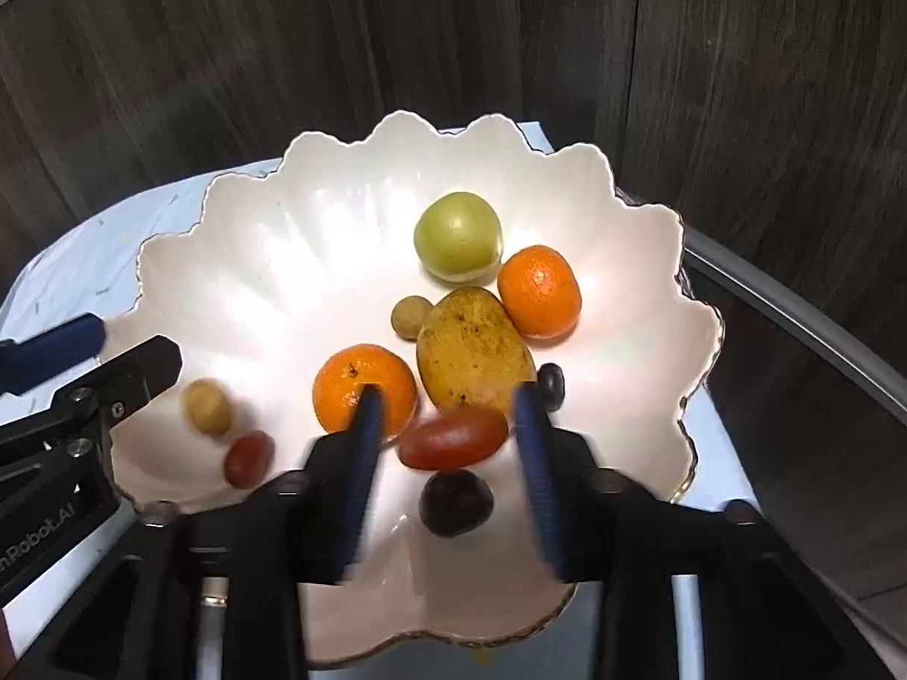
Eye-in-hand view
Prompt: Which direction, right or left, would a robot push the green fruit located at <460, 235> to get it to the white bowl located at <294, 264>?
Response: Left.

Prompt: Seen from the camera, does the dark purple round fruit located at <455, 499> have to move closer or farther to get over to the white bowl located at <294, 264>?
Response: Farther.

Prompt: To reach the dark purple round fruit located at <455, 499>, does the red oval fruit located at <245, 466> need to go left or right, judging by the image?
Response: Right.

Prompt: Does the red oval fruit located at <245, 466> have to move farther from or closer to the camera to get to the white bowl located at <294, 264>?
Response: Farther.

